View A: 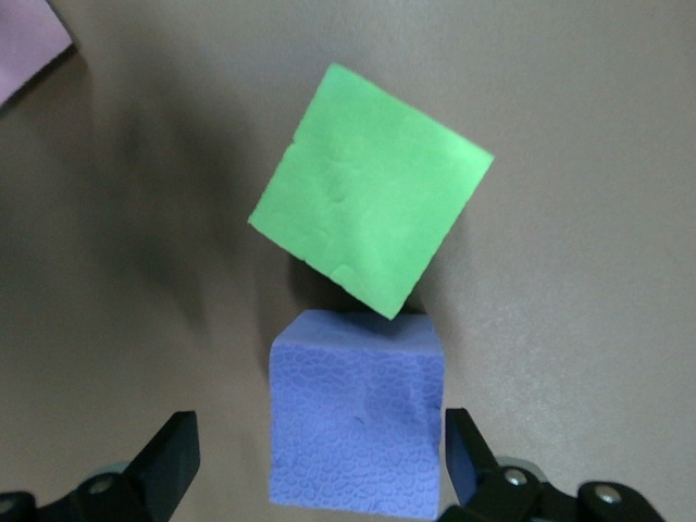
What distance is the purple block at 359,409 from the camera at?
137 millimetres.
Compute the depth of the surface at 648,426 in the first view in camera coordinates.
184 millimetres.
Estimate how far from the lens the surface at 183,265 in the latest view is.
204 millimetres.
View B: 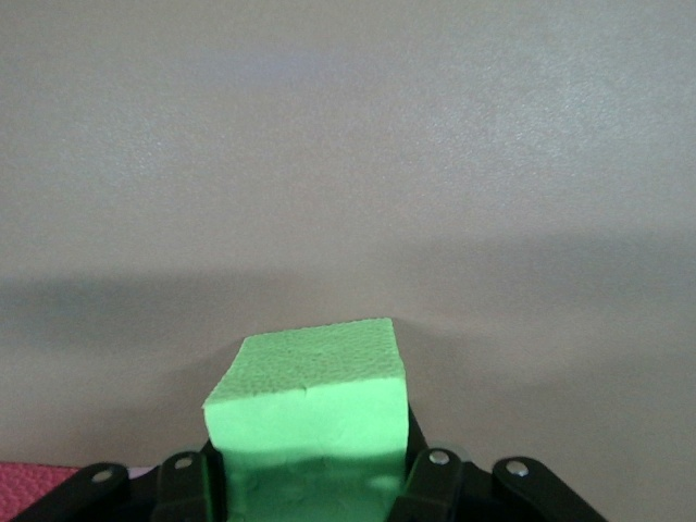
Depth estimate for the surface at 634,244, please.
172 millimetres.
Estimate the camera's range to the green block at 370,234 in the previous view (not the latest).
132 millimetres.
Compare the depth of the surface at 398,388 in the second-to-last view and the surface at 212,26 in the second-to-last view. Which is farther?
The surface at 212,26 in the second-to-last view.
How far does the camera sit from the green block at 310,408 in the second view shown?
119 millimetres.
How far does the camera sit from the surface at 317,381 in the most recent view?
122 millimetres.
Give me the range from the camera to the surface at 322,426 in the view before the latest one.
139 millimetres.
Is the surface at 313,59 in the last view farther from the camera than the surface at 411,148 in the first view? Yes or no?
Yes.
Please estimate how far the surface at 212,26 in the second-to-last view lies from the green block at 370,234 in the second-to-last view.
139 millimetres.
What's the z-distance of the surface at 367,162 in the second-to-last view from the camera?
130 millimetres.
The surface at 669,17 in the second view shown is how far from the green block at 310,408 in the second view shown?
196 millimetres.
